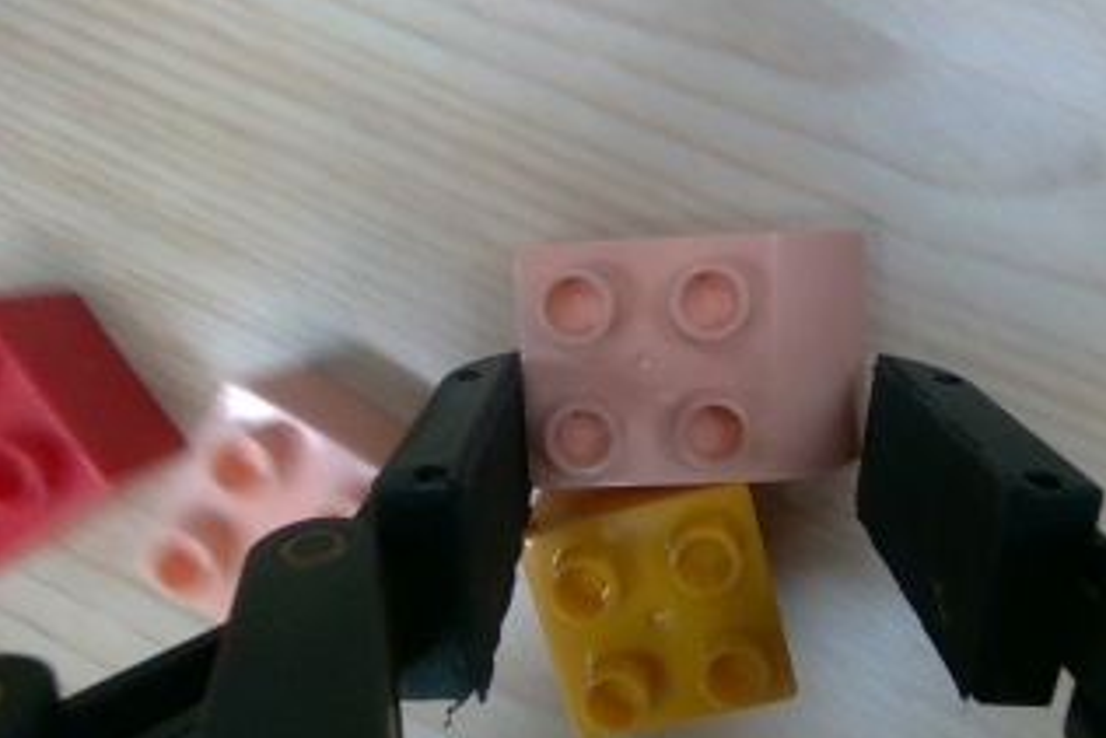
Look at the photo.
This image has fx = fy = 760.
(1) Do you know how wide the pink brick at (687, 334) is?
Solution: ~1.1 inches
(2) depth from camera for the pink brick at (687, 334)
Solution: ~3.3 inches
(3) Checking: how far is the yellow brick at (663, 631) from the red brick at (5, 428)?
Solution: ~3.6 inches
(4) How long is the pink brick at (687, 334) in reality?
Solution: ~1.6 inches
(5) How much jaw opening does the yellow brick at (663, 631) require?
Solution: ~1.1 inches
